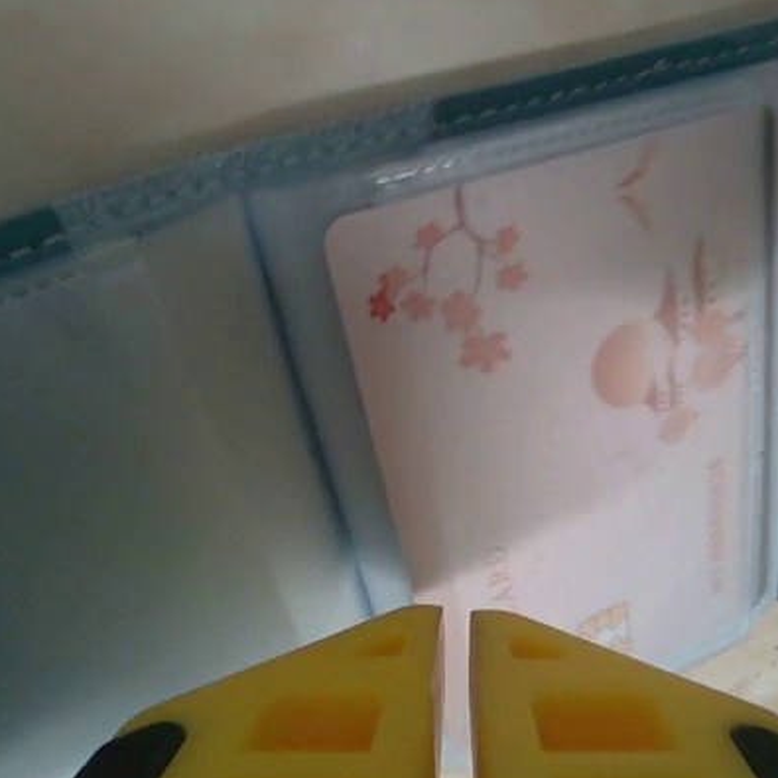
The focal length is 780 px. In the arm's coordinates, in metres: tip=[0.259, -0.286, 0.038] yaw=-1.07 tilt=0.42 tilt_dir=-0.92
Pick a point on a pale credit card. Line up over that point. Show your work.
Pale credit card: pixel (583, 377)
Going straight down, the gripper lands at: (418, 580)
Error right in the image ≈ 0.025 m
Error up in the image ≈ 0.026 m
Image right, in the arm's axes = (cos(yaw), sin(yaw)) = (cos(-1.07), sin(-1.07)) = (0.480, -0.877)
Image up, in the arm's axes = (-sin(yaw), cos(yaw)) = (0.877, 0.480)
Move = error right · image right + error up · image up = 0.025 · (0.480, -0.877) + 0.026 · (0.877, 0.480) = (0.035, -0.009) m
New position = tip + move = (0.259, -0.286) + (0.035, -0.009) = (0.294, -0.295) m
Length of the move = √(0.035² + (-0.009)²) = 0.036 m
Lined up already (within 0.02 m)? 0.036 ≥ 0.02, so no
